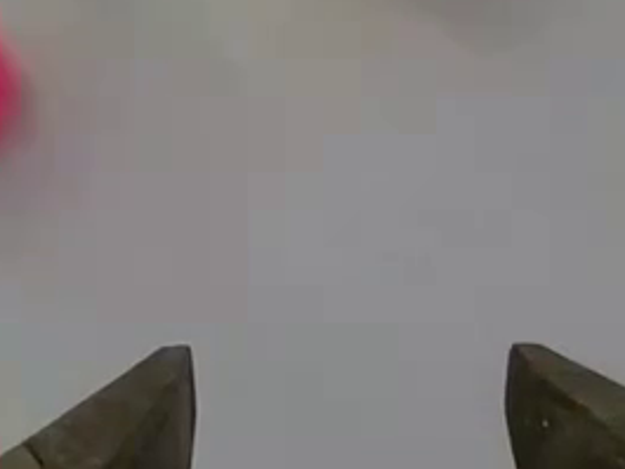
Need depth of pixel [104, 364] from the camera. 28.6 centimeters.
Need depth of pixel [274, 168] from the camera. 30.5 centimeters.
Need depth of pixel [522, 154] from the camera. 27.0 centimeters.
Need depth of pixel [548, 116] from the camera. 27.4 centimeters.
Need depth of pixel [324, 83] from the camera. 31.8 centimeters.
